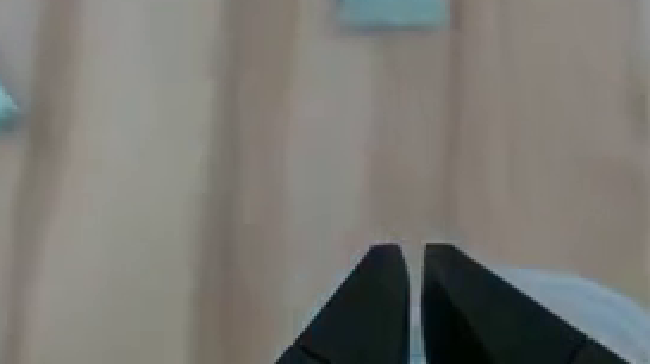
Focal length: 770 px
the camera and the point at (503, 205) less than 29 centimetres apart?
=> Yes
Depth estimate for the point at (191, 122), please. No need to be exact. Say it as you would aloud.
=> Twenty-one centimetres
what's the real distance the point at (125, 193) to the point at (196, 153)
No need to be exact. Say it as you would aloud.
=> Two centimetres
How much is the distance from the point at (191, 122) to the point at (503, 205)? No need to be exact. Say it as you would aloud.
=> Nine centimetres
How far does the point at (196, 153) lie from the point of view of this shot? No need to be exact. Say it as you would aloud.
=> Twenty-one centimetres
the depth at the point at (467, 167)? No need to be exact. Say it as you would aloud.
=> Twenty-three centimetres
